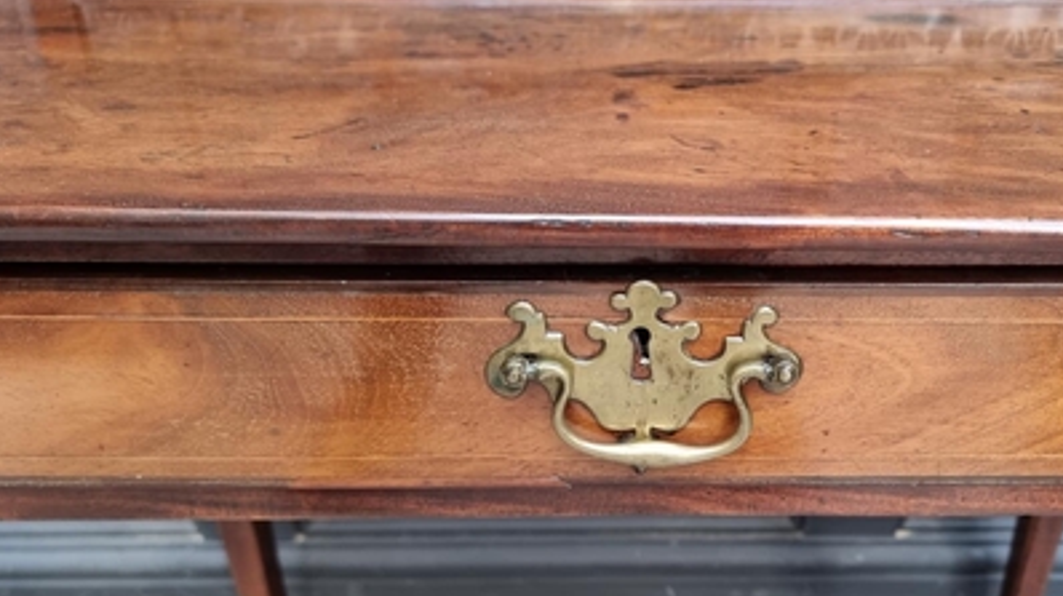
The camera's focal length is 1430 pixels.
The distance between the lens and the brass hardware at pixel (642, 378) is 0.608 meters.
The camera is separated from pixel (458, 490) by 0.649 meters.
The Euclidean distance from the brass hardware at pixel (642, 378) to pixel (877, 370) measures 0.100 meters.
